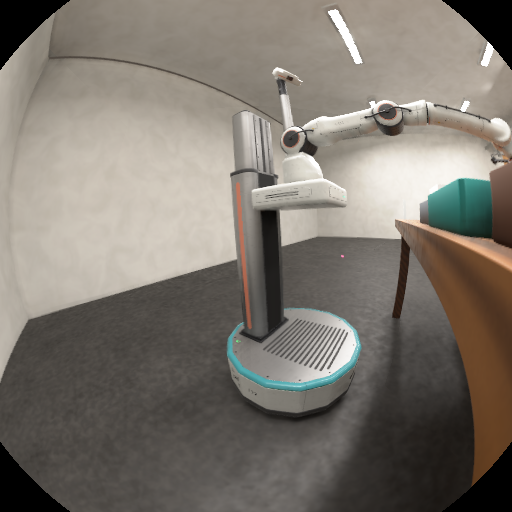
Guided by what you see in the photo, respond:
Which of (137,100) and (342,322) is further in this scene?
(137,100)

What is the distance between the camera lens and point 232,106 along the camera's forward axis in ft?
11.669

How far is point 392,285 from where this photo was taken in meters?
1.835

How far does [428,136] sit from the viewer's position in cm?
380.8

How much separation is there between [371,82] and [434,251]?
16.550 feet

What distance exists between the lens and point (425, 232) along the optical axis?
19.9cm

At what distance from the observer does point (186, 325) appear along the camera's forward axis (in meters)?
1.450

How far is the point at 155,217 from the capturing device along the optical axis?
263.8cm

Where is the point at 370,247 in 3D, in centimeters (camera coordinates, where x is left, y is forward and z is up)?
(-296.9, 432.9, 22.0)

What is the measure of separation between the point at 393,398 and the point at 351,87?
5322mm

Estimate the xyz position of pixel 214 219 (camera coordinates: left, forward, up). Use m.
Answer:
(0.797, 3.558, 0.701)

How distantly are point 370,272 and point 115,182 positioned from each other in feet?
12.759

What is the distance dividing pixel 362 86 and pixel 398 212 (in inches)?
176.29

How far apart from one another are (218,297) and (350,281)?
63.11 inches

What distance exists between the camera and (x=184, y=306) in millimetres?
1827

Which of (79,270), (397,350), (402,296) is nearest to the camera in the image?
(397,350)

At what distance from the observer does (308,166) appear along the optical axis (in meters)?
0.584

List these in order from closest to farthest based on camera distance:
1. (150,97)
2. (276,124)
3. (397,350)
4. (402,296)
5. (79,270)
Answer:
(397,350)
(402,296)
(79,270)
(150,97)
(276,124)

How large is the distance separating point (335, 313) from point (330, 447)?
1150 millimetres

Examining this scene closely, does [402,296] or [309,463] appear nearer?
[309,463]

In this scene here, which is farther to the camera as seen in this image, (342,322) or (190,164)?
(190,164)

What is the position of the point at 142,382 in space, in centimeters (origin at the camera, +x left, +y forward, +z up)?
(64.0, 77.3, -71.3)

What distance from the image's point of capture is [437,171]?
400.1cm
